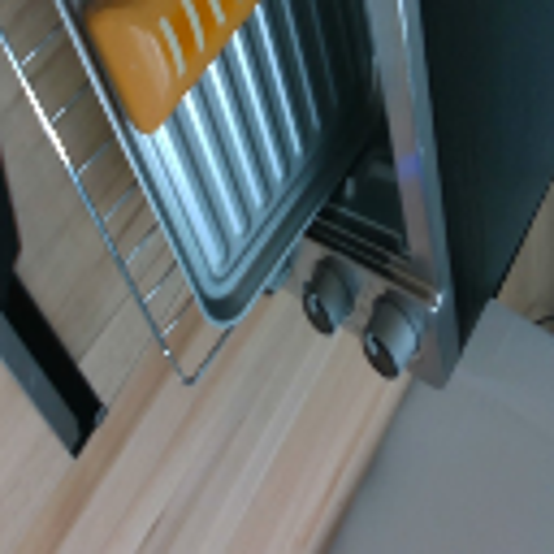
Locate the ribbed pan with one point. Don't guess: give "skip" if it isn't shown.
(248, 175)
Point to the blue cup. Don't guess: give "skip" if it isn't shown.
skip
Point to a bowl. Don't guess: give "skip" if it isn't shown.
skip
